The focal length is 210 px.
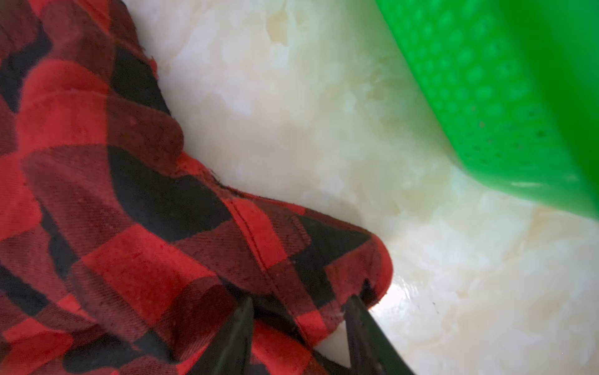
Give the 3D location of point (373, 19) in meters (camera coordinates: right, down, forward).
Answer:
(0.048, -0.100, 0.133)

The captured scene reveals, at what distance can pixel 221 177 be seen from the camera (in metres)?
0.139

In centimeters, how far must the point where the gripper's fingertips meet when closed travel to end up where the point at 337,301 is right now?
2.3

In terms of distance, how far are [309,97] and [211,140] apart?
0.228ft

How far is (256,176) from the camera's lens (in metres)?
0.139

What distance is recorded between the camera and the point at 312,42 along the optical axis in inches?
5.31

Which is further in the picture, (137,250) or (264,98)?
(264,98)

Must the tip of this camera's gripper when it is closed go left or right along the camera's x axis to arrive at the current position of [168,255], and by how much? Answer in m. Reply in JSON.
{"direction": "left", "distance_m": 0.056}

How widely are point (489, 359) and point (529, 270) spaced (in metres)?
0.060

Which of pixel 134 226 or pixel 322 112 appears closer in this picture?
pixel 134 226

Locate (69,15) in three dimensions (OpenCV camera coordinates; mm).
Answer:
(-114, -81, 105)

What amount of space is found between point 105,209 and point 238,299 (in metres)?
0.066

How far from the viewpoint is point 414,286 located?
5.39 inches

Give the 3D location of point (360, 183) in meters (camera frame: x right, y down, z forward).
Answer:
(0.041, -0.003, 0.136)

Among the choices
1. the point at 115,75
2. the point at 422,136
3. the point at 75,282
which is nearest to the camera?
the point at 75,282

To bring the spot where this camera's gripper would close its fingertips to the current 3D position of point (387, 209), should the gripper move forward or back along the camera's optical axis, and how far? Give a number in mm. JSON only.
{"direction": "forward", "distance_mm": 42}

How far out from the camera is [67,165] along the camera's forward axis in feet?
0.269

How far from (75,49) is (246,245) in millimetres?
119

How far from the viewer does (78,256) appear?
0.083 metres

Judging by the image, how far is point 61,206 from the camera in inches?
3.23

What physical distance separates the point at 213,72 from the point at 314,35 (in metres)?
0.069

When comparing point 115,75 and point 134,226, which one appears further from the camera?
point 115,75

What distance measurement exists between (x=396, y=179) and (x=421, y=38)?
2.82 inches

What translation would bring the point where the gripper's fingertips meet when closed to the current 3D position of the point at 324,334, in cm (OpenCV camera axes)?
(1.5, 2.0, 1.3)

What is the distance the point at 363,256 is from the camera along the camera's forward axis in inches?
4.32

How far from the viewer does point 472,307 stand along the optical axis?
0.136 metres

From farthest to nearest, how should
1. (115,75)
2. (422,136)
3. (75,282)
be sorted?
1. (422,136)
2. (115,75)
3. (75,282)
